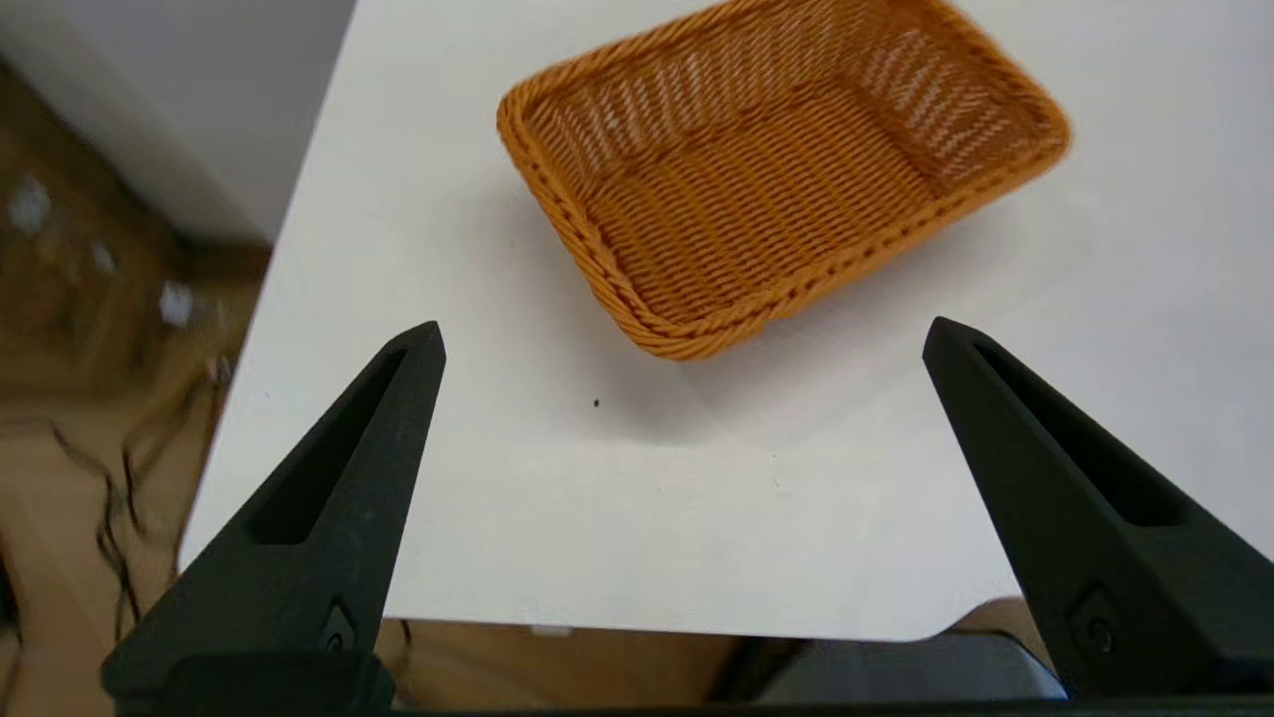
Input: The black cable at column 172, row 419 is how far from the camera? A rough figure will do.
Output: 122 cm or so.
